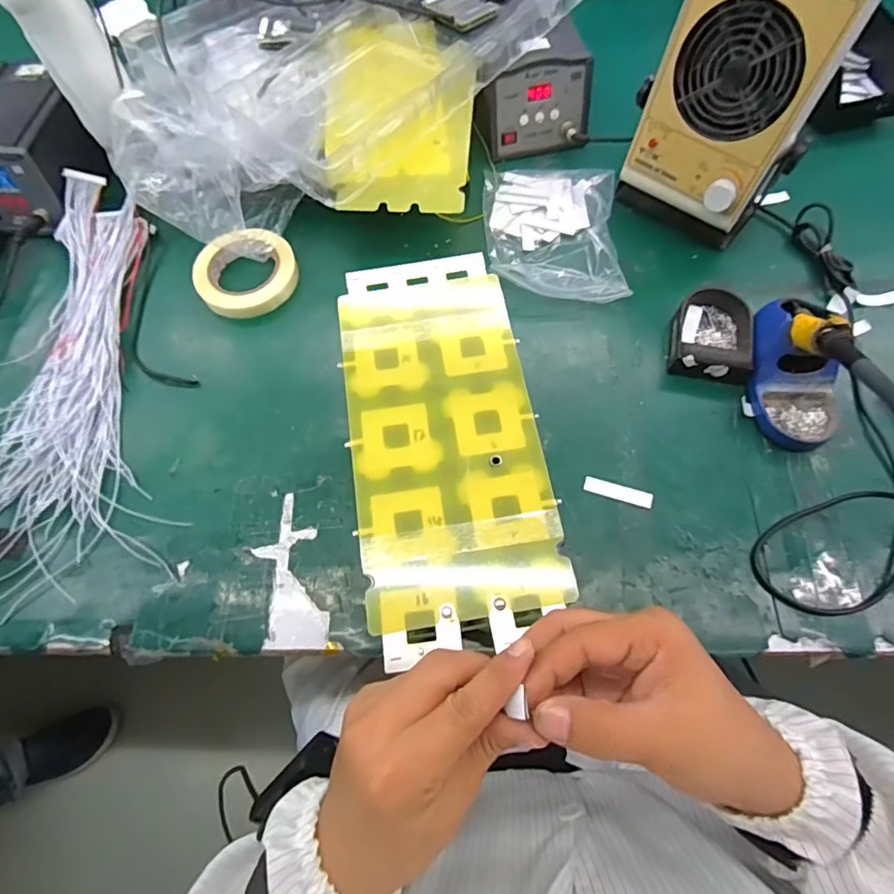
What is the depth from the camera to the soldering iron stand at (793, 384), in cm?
51.9
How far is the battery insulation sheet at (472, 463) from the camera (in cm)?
39.8
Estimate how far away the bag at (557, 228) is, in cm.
64.2
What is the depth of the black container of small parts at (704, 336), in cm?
55.9
